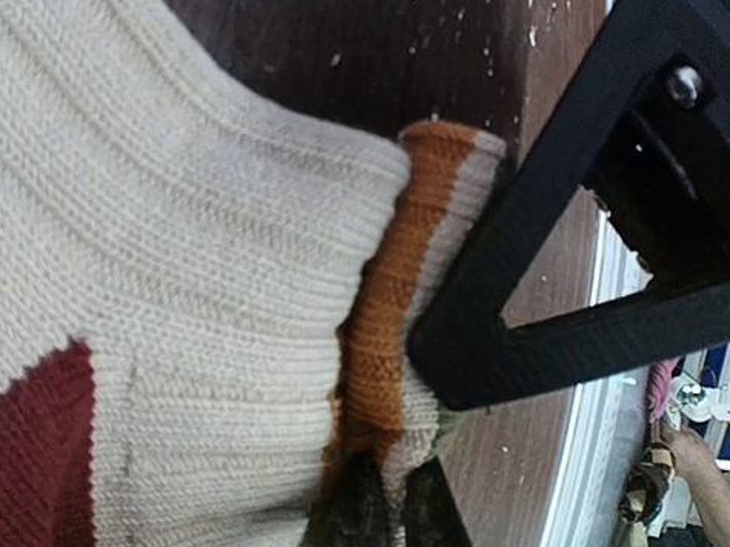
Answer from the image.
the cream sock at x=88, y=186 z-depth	50 millimetres
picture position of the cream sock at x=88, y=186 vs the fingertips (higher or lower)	higher
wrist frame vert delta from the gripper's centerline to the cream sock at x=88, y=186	up by 68 millimetres
